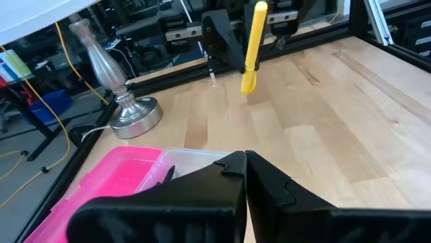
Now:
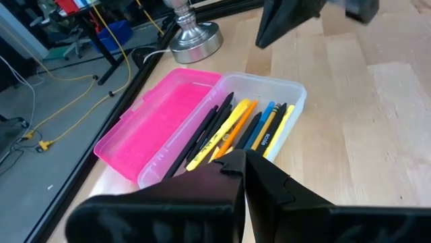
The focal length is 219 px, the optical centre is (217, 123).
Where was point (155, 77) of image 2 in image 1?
[95, 155]
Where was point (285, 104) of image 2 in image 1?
hidden
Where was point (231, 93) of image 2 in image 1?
[173, 167]
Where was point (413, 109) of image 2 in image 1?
[321, 164]
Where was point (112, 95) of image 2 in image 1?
[46, 171]
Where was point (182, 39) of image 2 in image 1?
[122, 116]
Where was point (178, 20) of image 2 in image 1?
[117, 99]
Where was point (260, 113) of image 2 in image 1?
hidden
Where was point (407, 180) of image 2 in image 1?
hidden
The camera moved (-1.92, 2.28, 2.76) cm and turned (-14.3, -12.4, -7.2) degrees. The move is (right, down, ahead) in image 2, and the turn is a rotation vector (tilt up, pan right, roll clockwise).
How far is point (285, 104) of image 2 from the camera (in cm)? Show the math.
Match in image 1: hidden, so can't triangulate
Estimated depth ≈ 30.3 cm
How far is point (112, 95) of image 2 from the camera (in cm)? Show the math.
Match in image 1: (46, 171)
Lens distortion: small
Without the rotation = (46, 171) rotated by (14.3, 12.4, 7.2) degrees = (113, 97)
Parallax in y = 97 - 95 = 2 px, too small to triangulate
Estimated depth ≈ 244.3 cm
